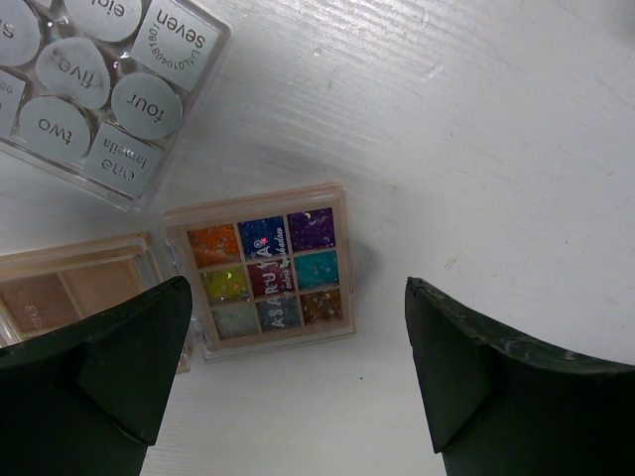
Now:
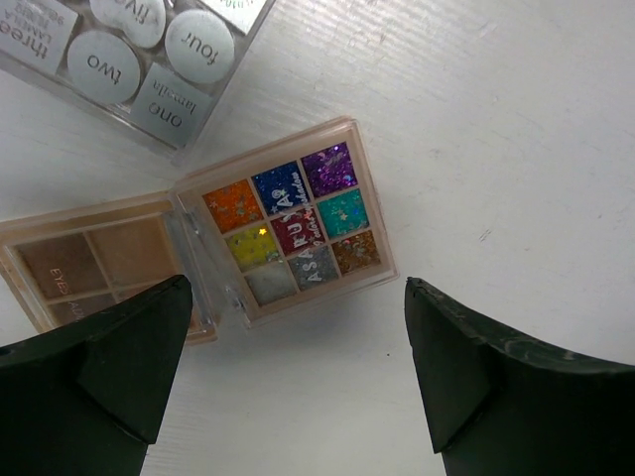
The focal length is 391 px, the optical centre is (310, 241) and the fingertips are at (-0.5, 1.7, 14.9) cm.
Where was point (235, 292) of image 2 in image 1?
[200, 323]
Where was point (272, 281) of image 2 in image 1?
[237, 318]
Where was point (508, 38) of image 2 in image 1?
[458, 78]
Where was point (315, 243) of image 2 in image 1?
[285, 293]
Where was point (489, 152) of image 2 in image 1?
[448, 186]
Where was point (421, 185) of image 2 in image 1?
[381, 220]
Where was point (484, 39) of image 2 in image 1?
[433, 80]
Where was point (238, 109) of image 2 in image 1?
[193, 158]
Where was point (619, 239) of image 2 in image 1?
[588, 262]
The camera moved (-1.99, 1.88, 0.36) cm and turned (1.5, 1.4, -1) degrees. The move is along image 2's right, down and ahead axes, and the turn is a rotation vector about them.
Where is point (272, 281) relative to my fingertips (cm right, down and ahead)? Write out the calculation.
In image 1: (237, 318)
Lens distortion: small
With the camera's turn undone = (237, 318) rotated by (-1.5, -1.4, 1) degrees = (225, 328)
Disparity in x = 225 - 272 = -47 px
Pixels from centre = 225 - 310 = -85 px
Depth = (focal length × move right - pixels from centre × move ahead) / disparity = (391 × (-1.99) - (-85) × 0.36) / (-47) = (-778.09 - (-30.6)) / (-47) = -747.49 / (-47) = 15.9 cm
Right of the camera = (x - centre x) × depth / focal length = (272 - 310) × 15.9 / 391 = -1.5 cm
Down from the camera = (y - centre y) × depth / focal length = (281 - 241) × 15.9 / 391 = 1.6 cm
From the fingertips = (right, down, depth) - fingertips = (-1.5, 1.6, 15.9) - (-0.5, 1.7, 14.9) = (-1.0, -0.1, 1.0) cm
Is that point where the fingertips would close? maybe
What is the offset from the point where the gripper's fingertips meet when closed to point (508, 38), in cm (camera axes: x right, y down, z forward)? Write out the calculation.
In image 1: (458, 78)
Lens distortion: small
With the camera's turn undone = (458, 78) rotated by (-1.5, -1.4, 1) degrees = (448, 94)
Disparity in x = 448 - 508 = -60 px
Pixels from centre = 448 - 310 = 138 px
Depth = (focal length × move right - pixels from centre × move ahead) / disparity = (391 × (-1.99) - 138 × 0.36) / (-60) = (-778.09 - 49.68) / (-60) = -827.77 / (-60) = 13.8 cm
Right of the camera ≈ 7.1 cm
Down from the camera ≈ -7.3 cm
From the fingertips = (right, down, depth) - fingertips = (7.1, -7.3, 13.8) - (-0.5, 1.7, 14.9) = (7.6, -9.0, -1.1) cm
Is that point where the fingertips would close? no
